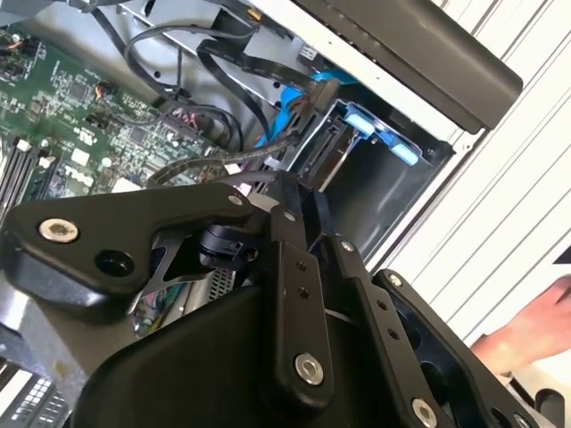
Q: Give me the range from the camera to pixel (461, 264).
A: 40.2 cm
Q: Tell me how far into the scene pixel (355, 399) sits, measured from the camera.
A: 7.2 cm
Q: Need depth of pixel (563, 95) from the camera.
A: 33.1 cm
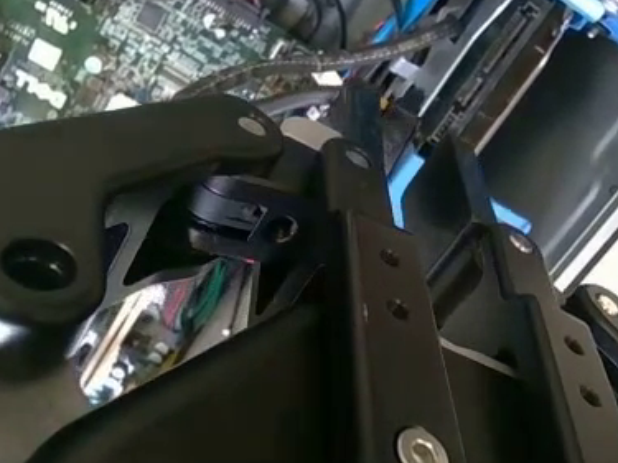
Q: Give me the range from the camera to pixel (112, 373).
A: 41.5 cm
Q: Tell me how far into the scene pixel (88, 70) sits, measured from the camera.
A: 33.4 cm
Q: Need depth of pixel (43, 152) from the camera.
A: 8.5 cm
